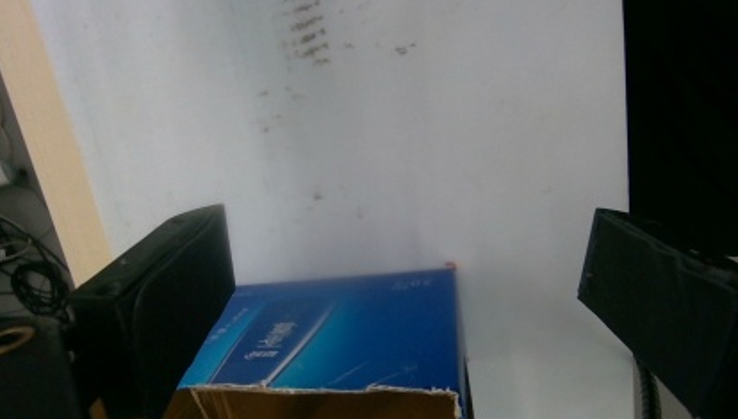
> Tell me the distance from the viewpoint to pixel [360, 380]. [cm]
21.1
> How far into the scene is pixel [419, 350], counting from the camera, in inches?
9.1
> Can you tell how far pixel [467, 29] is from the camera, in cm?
30.2
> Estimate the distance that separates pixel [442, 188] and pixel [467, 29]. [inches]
5.0
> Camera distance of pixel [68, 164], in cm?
41.7
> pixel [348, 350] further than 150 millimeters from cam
yes
